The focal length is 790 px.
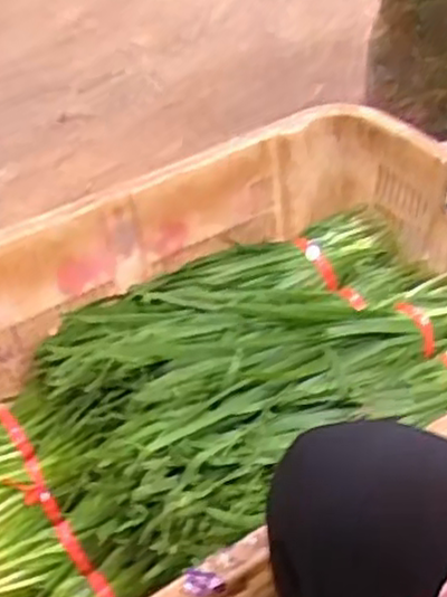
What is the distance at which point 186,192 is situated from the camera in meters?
0.914

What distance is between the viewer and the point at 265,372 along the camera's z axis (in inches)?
29.94

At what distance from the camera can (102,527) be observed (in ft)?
2.387

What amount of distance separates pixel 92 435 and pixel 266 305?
234mm

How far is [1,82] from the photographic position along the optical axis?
5.701 ft

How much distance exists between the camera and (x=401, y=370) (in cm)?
79.4

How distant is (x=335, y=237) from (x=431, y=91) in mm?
521

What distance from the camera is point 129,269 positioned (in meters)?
0.925

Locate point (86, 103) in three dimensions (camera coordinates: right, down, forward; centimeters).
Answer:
(-27.5, -38.9, 170.9)

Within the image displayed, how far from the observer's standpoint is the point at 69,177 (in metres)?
1.539

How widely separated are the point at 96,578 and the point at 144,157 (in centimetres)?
103.5

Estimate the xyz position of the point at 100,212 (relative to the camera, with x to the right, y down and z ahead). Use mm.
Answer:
(-127, -86, 859)

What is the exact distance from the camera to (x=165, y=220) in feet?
3.025

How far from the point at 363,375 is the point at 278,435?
116 millimetres

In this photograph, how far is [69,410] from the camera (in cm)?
83.9

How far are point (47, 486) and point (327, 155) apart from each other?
1.617 feet

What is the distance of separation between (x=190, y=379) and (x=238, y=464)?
0.104 metres

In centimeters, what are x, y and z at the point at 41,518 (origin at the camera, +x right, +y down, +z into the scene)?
(-18.5, 22.6, 80.5)
